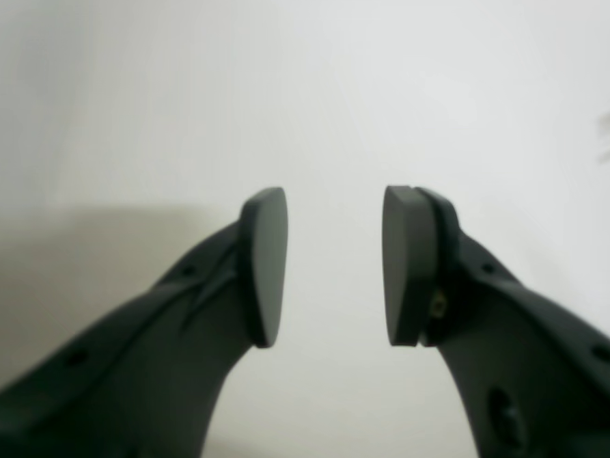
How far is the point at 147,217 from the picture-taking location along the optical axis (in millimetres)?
233

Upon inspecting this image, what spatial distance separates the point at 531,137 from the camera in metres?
0.174

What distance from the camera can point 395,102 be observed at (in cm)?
19.5

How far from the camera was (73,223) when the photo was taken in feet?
0.806

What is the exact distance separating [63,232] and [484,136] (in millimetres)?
255

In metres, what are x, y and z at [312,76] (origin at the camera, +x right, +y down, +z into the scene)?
(0.005, -0.085, 0.208)

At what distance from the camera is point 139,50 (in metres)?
0.230

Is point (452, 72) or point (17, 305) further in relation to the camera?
point (17, 305)

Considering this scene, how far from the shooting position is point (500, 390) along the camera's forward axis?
69mm

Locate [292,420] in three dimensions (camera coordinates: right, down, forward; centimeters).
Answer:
(-0.6, 11.1, 21.5)

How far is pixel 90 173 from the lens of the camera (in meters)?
0.241

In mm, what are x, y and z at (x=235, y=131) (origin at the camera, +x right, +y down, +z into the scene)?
(-39, -56, 219)

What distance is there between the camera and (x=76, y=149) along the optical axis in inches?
9.58

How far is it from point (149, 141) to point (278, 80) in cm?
8.5

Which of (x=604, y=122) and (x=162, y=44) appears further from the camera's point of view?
(x=162, y=44)

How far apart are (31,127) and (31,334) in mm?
133

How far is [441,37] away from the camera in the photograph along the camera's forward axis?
187 mm

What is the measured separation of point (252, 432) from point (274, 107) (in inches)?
7.48

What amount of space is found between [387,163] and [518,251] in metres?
0.081

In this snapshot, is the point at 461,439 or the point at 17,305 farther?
the point at 17,305

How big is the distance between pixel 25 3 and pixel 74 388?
11.85 inches
